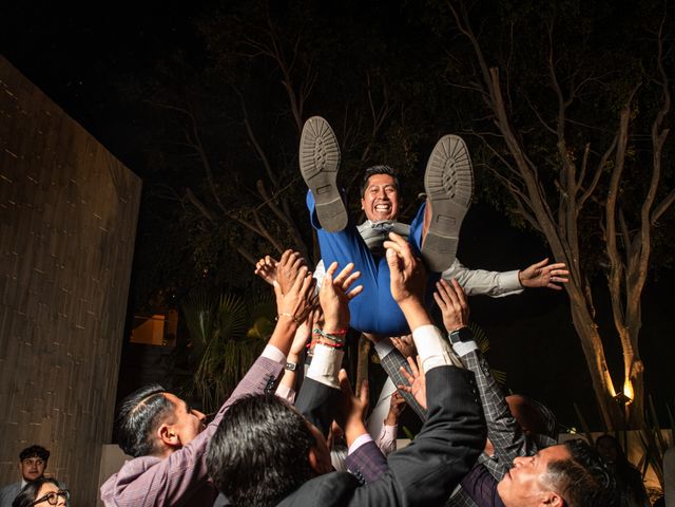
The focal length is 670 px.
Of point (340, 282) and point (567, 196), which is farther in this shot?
point (567, 196)

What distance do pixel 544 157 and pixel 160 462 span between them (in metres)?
6.90

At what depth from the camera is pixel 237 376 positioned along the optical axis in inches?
275

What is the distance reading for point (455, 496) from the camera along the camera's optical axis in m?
1.83

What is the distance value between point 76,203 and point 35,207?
580 mm

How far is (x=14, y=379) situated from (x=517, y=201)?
18.5ft

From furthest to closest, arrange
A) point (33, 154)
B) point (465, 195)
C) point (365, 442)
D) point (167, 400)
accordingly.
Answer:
point (33, 154) → point (465, 195) → point (167, 400) → point (365, 442)

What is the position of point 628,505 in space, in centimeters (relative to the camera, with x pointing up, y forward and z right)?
(-104, 277, 121)

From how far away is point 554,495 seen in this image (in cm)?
157

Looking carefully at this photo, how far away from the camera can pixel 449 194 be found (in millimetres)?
2412

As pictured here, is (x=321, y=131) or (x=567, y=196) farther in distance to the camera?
(x=567, y=196)

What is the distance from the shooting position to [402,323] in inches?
100

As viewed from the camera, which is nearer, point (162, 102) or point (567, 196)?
point (567, 196)

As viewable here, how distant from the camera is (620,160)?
6949 millimetres

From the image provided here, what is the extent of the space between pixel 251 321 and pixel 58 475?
9.94 feet

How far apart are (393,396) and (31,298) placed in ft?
9.05

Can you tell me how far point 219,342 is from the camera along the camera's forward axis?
7215 mm

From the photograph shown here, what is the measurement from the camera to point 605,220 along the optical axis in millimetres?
7527

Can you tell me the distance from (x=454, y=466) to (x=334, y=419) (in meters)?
0.51

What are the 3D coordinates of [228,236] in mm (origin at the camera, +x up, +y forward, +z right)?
(223, 8555, -1398)

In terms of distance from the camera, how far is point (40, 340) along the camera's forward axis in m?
4.42

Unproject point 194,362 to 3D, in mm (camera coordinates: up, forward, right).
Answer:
(-1239, 7582, -1622)

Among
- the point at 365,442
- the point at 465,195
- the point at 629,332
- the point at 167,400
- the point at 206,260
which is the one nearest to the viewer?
the point at 365,442
